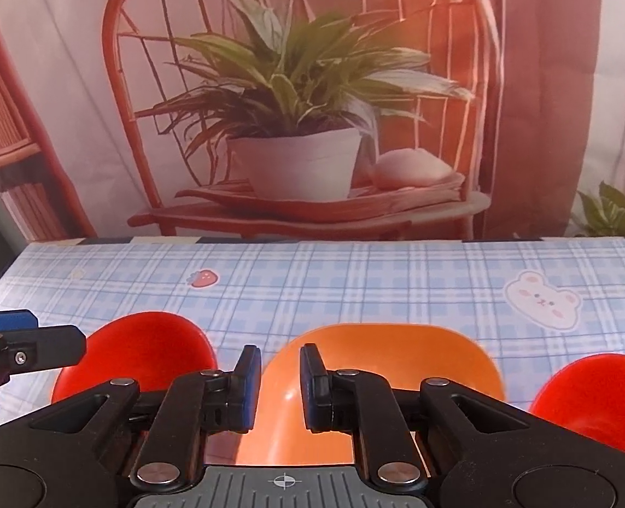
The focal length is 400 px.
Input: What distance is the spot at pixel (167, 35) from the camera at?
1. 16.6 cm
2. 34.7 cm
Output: 2. 34.7 cm
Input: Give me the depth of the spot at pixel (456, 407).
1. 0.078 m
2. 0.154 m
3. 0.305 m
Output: 1. 0.078 m
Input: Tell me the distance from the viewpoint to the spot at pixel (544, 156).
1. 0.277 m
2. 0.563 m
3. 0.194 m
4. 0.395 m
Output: 4. 0.395 m
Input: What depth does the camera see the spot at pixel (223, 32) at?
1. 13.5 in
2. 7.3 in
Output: 1. 13.5 in
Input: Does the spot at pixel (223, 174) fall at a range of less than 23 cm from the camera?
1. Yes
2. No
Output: 2. No
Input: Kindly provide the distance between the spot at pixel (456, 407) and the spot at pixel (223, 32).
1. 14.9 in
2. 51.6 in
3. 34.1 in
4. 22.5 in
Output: 1. 14.9 in
